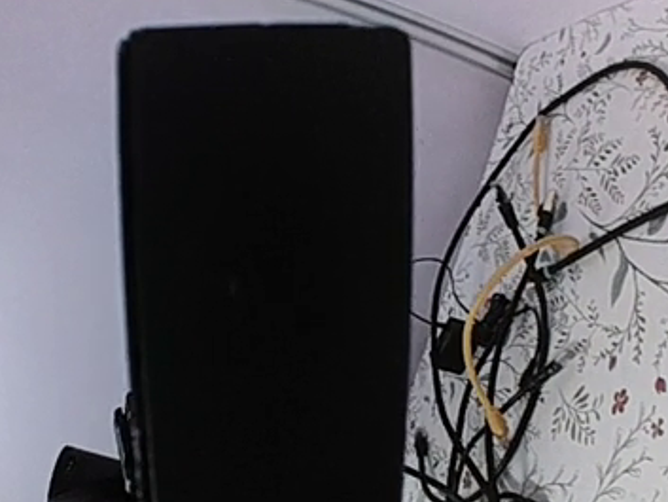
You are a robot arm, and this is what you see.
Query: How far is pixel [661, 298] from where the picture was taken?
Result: approx. 379 millimeters
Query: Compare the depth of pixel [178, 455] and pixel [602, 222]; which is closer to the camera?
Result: pixel [178, 455]
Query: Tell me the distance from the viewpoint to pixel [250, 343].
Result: approx. 61 millimeters
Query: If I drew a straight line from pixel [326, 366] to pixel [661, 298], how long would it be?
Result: approx. 381 millimeters
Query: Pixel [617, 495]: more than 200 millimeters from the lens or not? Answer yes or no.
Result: yes
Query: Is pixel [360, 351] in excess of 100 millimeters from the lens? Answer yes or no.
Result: no
